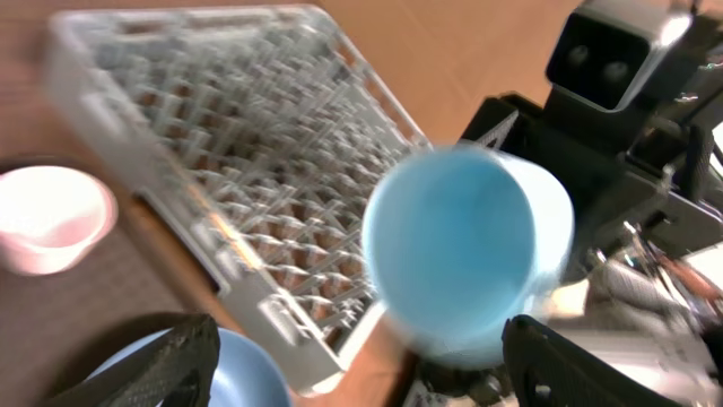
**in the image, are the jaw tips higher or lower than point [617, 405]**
higher

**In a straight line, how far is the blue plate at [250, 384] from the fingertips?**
0.354 m

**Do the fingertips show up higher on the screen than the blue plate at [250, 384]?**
yes

